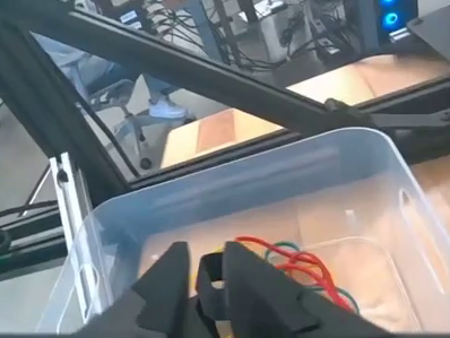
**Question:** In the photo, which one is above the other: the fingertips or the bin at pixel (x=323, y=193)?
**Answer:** the bin at pixel (x=323, y=193)

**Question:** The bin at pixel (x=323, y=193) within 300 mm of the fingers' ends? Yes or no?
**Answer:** yes

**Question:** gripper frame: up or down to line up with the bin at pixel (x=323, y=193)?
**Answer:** down

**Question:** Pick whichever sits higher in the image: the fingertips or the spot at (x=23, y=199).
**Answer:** the spot at (x=23, y=199)

